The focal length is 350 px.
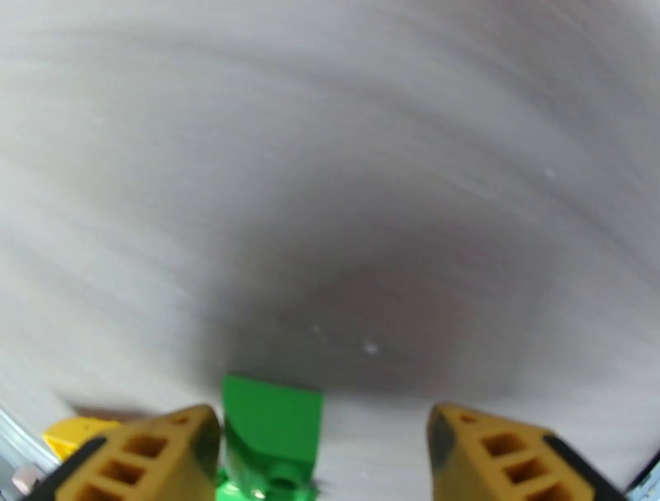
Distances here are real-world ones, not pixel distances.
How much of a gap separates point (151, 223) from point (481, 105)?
0.306ft

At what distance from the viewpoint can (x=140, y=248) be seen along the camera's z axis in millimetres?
89

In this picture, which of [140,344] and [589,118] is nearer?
[589,118]

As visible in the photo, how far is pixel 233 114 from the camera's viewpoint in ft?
0.255

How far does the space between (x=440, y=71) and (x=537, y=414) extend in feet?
0.411

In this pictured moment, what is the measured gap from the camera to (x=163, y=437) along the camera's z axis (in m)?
0.067

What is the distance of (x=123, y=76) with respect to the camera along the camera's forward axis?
0.074 m

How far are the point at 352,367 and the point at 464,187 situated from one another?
0.193 ft

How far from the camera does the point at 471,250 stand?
3.35 inches

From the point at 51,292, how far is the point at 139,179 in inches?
2.55

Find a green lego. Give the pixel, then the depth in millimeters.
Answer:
(272, 445), 75 millimeters

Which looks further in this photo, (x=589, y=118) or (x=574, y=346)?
(x=574, y=346)

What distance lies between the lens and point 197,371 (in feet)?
0.331

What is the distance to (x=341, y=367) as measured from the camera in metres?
0.098

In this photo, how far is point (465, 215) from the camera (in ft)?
0.271

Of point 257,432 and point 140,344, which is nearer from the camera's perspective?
point 257,432

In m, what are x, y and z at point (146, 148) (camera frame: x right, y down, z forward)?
(-0.049, -0.028, 0.081)

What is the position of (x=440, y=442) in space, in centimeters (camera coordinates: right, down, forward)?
(3.1, 5.1, 7.8)
